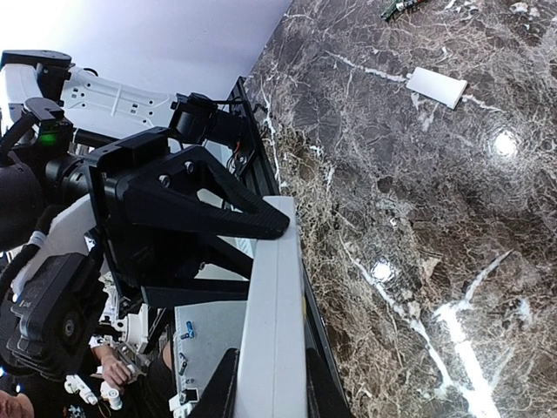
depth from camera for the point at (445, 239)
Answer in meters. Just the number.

0.188

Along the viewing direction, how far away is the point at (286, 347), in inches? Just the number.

3.2

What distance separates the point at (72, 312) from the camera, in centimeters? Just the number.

10.1

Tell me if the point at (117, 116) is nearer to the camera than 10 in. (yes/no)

No.

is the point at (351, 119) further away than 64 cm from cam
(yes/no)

No.

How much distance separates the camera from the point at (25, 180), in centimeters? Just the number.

14.5

